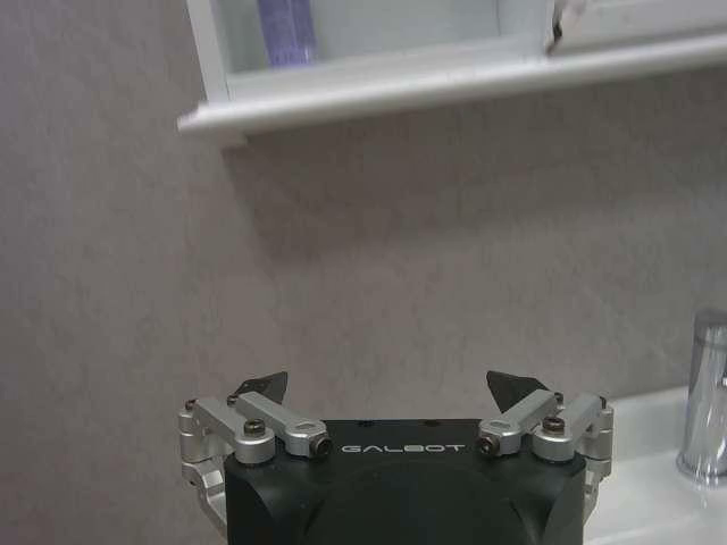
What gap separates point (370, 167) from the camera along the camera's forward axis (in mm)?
479

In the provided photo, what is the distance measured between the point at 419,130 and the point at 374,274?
163 mm

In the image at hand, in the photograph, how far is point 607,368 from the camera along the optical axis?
0.553m

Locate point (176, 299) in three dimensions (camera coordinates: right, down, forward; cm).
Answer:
(-20.9, 2.3, 49.2)

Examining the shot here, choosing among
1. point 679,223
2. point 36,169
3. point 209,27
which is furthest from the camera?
point 679,223

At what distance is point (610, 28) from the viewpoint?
0.354m

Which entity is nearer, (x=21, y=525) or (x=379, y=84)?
(x=379, y=84)

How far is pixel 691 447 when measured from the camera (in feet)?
1.646

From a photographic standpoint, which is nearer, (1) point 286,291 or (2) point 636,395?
(1) point 286,291

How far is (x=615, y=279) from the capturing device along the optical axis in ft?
1.742

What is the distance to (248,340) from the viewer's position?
1.669ft

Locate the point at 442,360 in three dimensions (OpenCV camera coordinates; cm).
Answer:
(9.1, 9.8, 53.1)

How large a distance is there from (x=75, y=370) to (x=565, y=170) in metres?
0.592

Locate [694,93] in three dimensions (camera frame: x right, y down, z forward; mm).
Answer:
(363, -204, 491)

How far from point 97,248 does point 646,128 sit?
0.615 m

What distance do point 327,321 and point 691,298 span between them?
1.459ft

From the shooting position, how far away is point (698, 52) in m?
0.366

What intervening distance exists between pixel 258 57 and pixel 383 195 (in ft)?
0.603

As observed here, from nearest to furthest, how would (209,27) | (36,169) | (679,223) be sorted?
(209,27) → (36,169) → (679,223)

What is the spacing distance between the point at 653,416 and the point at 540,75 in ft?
1.434

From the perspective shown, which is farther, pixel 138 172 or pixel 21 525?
pixel 21 525

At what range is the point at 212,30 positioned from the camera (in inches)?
13.72

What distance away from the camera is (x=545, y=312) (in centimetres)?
53.1
